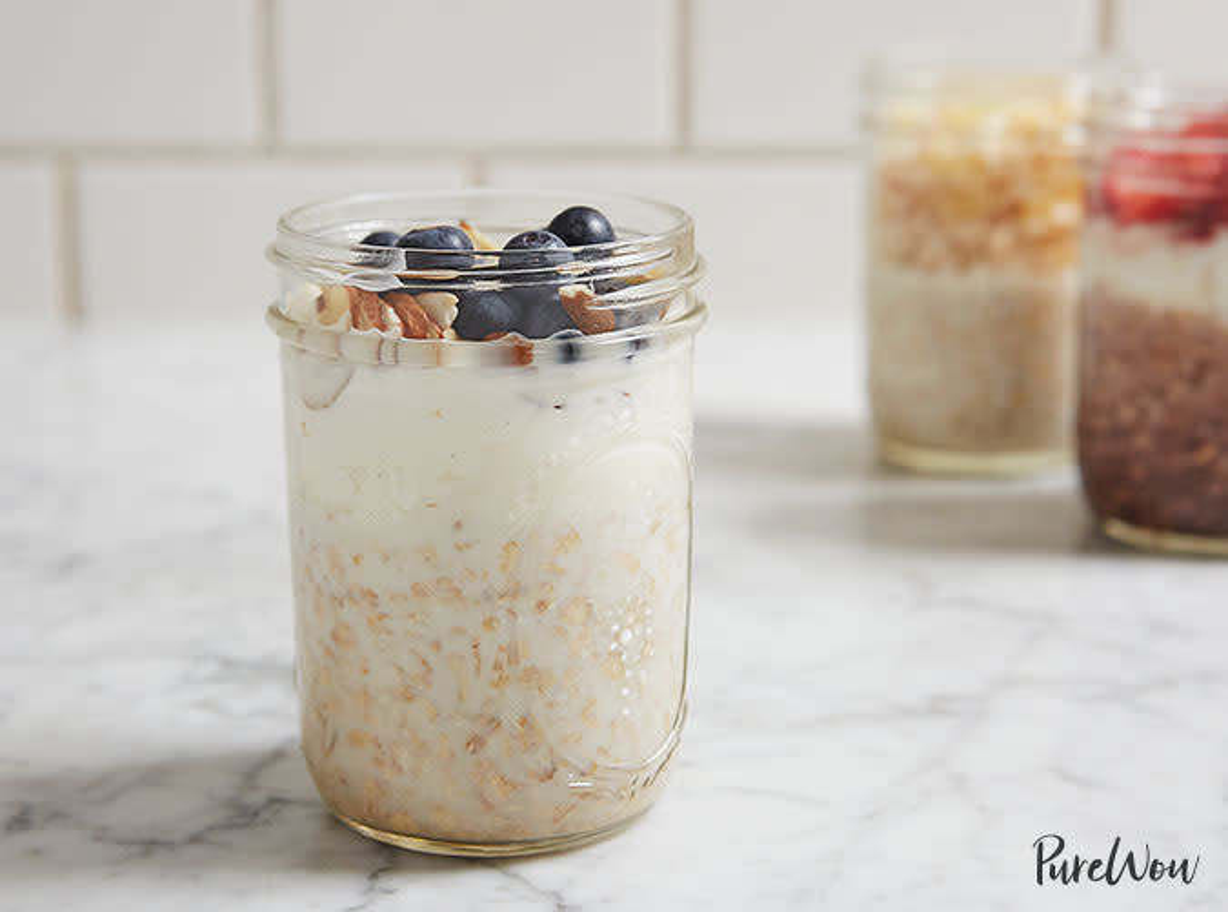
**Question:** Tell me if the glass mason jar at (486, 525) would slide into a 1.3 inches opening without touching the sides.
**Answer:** no

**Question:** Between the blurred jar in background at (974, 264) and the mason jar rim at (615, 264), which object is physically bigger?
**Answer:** blurred jar in background

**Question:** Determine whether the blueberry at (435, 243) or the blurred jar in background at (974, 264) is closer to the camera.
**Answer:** blueberry

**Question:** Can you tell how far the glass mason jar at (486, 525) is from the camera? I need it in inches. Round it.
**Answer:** 20

